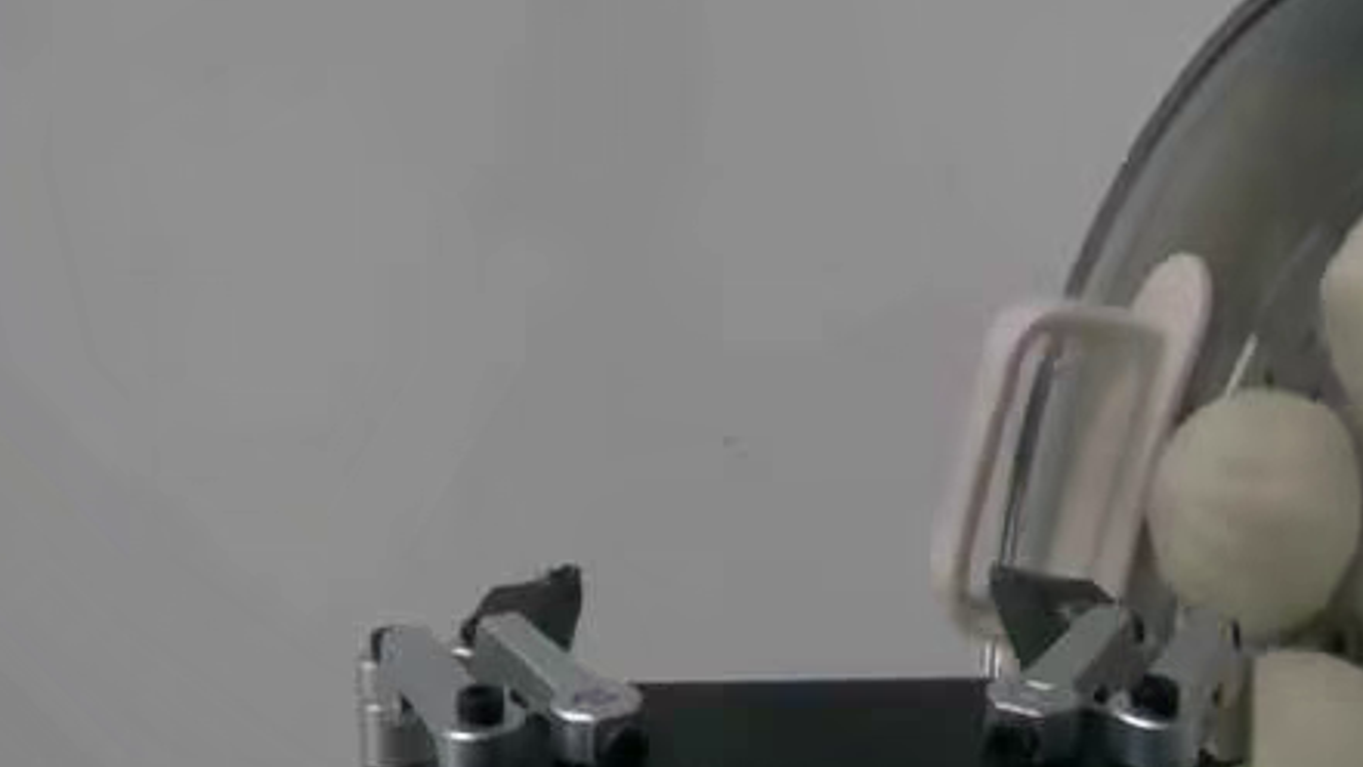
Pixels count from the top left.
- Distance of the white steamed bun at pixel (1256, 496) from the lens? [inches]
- 12.0 inches
